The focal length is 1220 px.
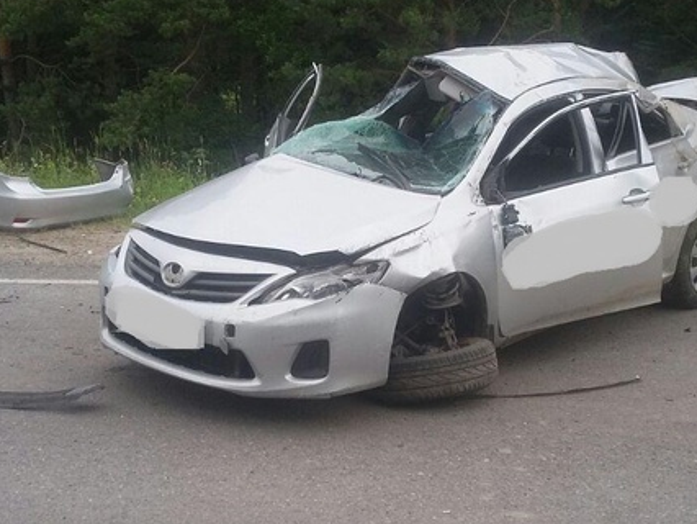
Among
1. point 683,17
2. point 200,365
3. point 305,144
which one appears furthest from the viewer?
point 683,17

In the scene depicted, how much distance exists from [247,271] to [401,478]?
1.22 m

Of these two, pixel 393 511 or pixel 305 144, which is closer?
pixel 393 511

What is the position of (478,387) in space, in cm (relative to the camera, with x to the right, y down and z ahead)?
(65, 63, 616)

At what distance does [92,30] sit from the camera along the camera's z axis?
24.2 meters

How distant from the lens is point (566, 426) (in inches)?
237

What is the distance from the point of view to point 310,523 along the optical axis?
4.82m

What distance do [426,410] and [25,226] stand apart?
6264 mm

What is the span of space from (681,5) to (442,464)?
2455 centimetres

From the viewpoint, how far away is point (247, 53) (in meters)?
27.7

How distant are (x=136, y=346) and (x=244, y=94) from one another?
2206 centimetres

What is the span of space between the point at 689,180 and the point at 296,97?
2.65 meters

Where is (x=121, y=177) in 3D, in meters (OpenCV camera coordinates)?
(-2.25, -0.84, 12.04)

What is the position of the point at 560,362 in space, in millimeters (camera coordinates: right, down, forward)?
(1224, 580, 7063)

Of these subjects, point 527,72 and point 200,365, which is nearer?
point 200,365

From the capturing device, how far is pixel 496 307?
637cm

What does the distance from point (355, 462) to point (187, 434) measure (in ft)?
2.77

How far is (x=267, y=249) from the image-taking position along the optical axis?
577 centimetres

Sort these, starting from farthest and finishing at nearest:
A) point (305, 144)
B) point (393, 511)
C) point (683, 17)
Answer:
point (683, 17) → point (305, 144) → point (393, 511)

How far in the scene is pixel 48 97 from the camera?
26020 mm

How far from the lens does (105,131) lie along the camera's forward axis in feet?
78.1

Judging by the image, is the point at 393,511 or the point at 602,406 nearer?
the point at 393,511

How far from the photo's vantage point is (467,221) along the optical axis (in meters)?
6.23
